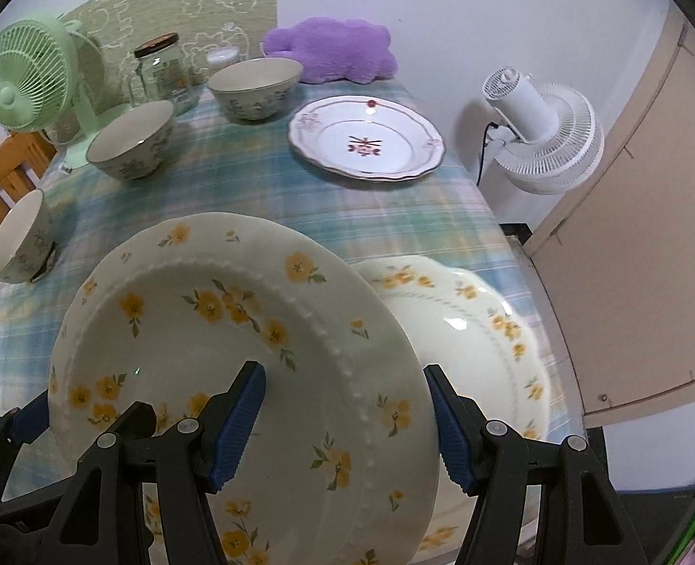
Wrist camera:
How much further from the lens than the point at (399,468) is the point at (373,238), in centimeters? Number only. 18.0
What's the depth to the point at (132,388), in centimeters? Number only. 11.7
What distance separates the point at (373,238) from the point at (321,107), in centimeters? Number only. 19.5
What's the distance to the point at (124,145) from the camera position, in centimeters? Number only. 26.8
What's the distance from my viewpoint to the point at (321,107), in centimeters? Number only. 32.0
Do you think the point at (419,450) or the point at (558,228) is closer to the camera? point at (419,450)
